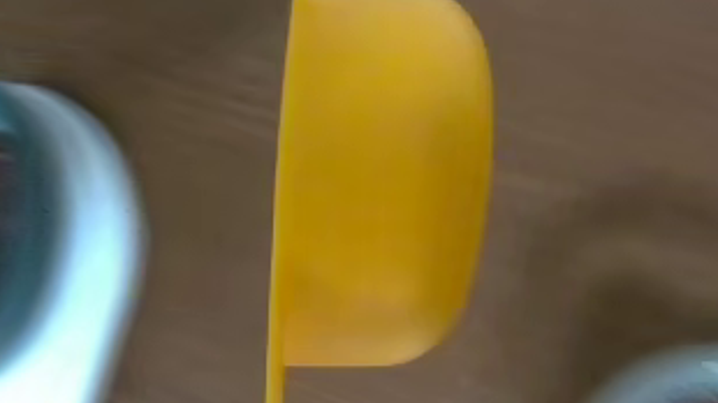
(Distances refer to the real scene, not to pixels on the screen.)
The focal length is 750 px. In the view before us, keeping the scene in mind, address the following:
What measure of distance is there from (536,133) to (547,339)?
0.278 ft

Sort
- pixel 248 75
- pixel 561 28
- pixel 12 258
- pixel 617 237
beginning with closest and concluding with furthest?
1. pixel 12 258
2. pixel 617 237
3. pixel 561 28
4. pixel 248 75

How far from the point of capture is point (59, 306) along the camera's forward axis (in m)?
0.31

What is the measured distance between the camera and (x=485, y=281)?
1.030ft

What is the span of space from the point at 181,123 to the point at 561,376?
0.663ft

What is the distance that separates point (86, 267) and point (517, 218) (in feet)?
0.60

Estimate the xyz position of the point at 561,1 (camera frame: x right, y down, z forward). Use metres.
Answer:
(0.083, -0.082, 0.332)

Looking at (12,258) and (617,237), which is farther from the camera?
(617,237)

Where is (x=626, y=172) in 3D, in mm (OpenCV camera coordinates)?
(106, -11, 313)

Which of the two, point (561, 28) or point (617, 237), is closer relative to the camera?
point (617, 237)

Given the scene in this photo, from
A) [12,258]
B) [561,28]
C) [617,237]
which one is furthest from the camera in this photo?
[561,28]

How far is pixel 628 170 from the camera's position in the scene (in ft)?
1.03

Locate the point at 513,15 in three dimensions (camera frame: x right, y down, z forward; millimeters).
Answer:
(64, -78, 335)

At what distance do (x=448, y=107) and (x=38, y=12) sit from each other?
33.2 cm

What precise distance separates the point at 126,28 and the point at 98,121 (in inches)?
1.88

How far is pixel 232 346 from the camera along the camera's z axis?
32.8cm

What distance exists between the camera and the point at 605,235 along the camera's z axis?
1.015ft

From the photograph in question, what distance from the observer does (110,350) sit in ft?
1.10

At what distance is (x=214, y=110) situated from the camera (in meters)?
0.35

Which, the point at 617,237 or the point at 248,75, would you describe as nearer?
the point at 617,237

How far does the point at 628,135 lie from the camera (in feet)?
1.04

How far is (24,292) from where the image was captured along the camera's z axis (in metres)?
0.26

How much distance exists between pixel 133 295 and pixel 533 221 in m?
0.18
